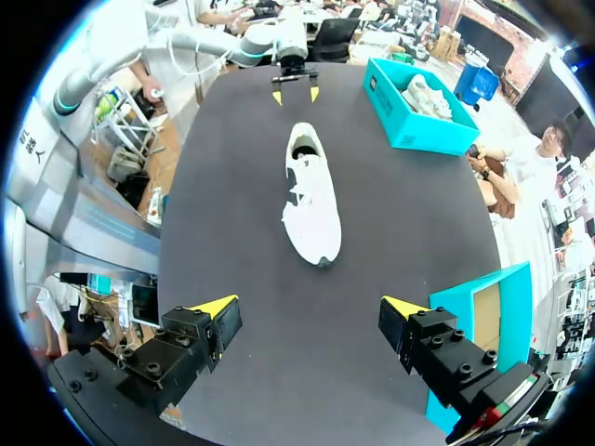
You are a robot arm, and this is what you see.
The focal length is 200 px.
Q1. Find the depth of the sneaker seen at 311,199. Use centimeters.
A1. Roughly 35.6 cm.

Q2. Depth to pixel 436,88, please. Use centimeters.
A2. About 50.2 cm.

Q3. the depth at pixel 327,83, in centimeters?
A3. Pixel 327,83 sits about 60.6 cm away.

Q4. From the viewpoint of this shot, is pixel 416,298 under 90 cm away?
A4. Yes

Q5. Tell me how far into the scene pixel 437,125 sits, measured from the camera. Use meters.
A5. About 0.393 m.

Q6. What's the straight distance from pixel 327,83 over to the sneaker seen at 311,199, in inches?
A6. Roughly 22.6 in in a straight line.

